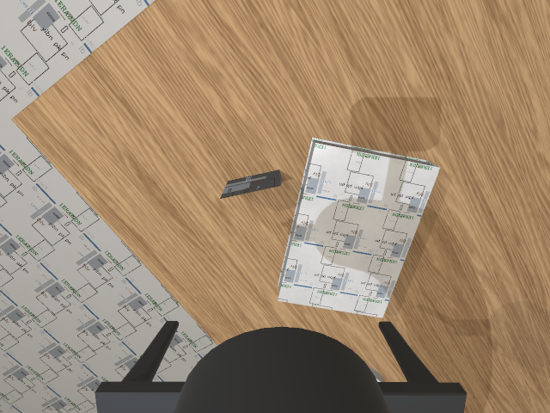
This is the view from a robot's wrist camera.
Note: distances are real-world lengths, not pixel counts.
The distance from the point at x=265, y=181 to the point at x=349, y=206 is 4 inches.
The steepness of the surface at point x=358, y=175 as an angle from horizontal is 0 deg.
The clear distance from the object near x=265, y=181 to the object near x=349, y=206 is 1 inch.
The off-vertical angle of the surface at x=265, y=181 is 0 deg.
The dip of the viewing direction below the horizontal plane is 69 deg.
